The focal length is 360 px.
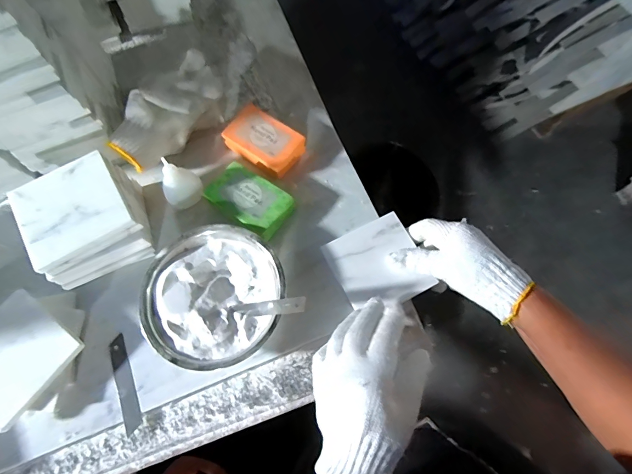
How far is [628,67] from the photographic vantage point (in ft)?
3.953

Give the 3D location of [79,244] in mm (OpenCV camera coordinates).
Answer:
(-234, 7, 358)

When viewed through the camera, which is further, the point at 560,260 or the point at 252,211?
the point at 560,260

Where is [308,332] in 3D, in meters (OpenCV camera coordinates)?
(-0.008, 0.108, 0.407)

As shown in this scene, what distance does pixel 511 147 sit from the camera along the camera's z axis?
4.832 ft

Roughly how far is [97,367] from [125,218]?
0.574ft

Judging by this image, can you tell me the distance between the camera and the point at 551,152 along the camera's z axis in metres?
1.481

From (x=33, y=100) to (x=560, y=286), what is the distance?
1.485 metres

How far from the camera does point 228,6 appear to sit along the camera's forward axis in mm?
586

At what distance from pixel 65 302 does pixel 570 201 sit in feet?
5.470

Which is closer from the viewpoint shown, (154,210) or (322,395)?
(322,395)

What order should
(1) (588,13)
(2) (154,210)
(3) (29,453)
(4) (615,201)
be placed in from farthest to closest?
(4) (615,201), (1) (588,13), (2) (154,210), (3) (29,453)

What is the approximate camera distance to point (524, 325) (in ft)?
1.155

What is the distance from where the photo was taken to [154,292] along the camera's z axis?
38.8 centimetres

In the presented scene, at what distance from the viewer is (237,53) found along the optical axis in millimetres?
551

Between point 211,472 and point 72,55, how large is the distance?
0.524 metres

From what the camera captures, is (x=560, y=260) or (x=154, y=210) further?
(x=560, y=260)

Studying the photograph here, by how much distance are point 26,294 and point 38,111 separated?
0.640 feet

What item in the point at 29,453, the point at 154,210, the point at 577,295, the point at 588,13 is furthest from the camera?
the point at 577,295

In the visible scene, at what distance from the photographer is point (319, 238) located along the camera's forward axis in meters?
0.448

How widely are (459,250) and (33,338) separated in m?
0.445

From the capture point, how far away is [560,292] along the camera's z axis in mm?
1267

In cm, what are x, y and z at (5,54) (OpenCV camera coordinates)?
(-25.9, -15.3, 30.2)
